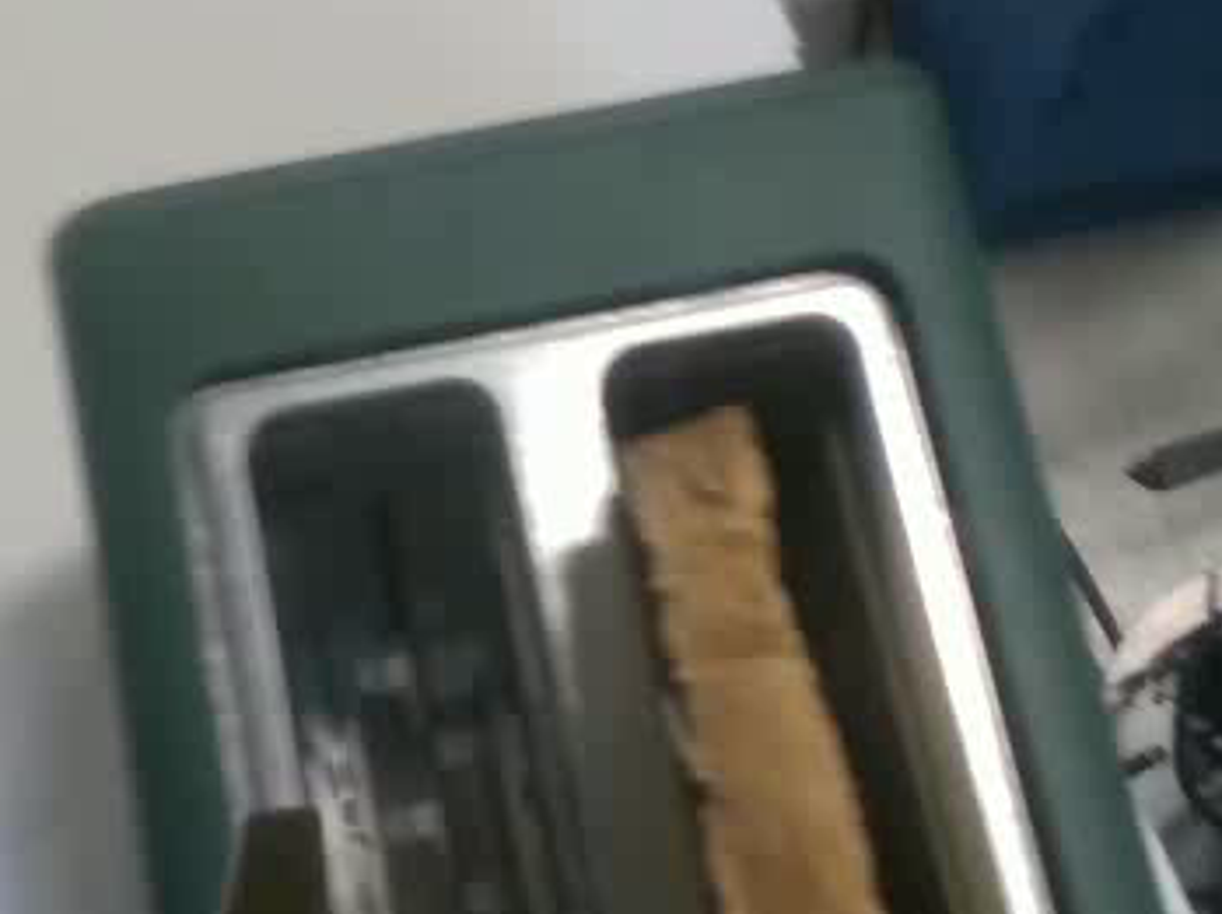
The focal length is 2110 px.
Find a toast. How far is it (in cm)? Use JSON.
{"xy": [772, 810], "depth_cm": 21.5}
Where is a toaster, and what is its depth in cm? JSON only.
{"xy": [323, 281], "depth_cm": 28.6}
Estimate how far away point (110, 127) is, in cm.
46.8
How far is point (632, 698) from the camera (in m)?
0.272
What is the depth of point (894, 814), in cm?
28.4
